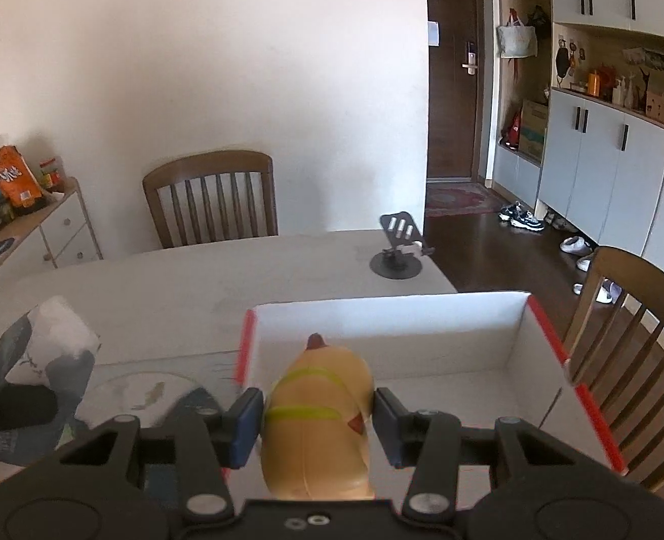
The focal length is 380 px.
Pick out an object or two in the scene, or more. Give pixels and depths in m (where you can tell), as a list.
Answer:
- black phone stand (399, 255)
- yellow toy (318, 428): 0.112 m
- wooden chair (647, 347)
- white box (520, 347): 0.361 m

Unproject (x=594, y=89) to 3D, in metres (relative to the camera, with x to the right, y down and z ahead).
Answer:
(1.620, -1.165, 1.720)

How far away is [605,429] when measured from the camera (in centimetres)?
21.0

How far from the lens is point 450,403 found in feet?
1.212

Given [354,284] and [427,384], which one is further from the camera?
[354,284]

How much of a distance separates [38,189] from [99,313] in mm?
804

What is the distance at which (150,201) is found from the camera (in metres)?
1.187

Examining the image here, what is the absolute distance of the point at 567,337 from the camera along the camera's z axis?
74.1cm

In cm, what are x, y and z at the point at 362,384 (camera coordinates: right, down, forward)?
(1.1, 4.1, 13.1)

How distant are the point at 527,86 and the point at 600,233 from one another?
52.39 inches

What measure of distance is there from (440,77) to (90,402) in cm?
306.6

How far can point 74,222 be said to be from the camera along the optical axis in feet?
3.687

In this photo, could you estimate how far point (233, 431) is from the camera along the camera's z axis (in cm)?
9.3

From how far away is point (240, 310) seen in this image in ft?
1.714

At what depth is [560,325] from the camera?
1570 mm

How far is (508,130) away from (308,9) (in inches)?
84.59

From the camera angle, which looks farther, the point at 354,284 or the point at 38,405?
the point at 354,284

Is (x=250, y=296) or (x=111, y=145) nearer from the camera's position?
(x=250, y=296)
